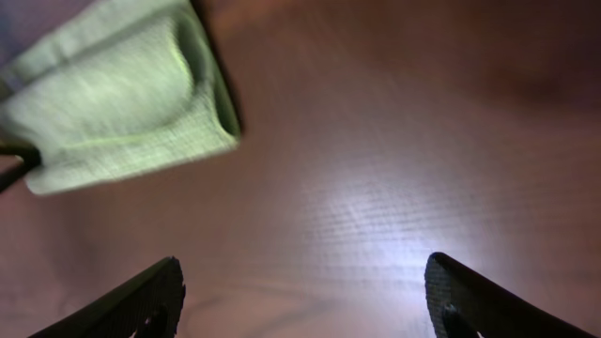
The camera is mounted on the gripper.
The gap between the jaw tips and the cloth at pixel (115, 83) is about 18.8 centimetres.
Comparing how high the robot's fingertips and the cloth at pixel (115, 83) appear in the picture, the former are lower.
